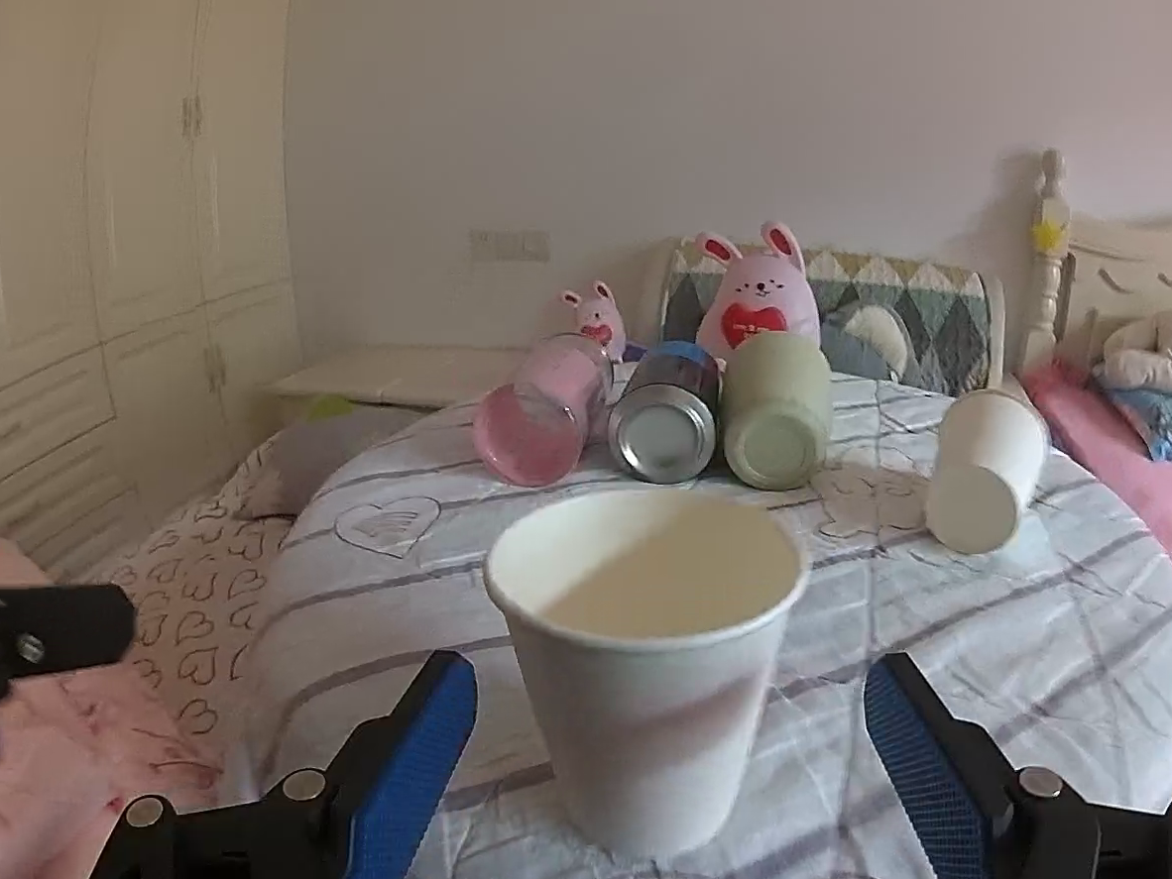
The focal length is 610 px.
In a copy of this image mirrored top-to-bottom, is the pale green cup located at 775,380 to the left or right of the pink cup located at 532,425?
right

To stretch a string straight from the camera to one object, which needs the longer string, the pink cup located at 532,425 or the white paper cup located at 643,608?
the pink cup

Wiping the photo from its right edge toward its left edge, which gets reached sooner, the pale green cup located at 775,380 or the pink cup located at 532,425?
the pale green cup

A robot must reject the incorrect claim about distance to the camera. Which does it reject: the pink cup located at 532,425 is nearer or the white paper cup located at 643,608 is nearer?
the pink cup is nearer

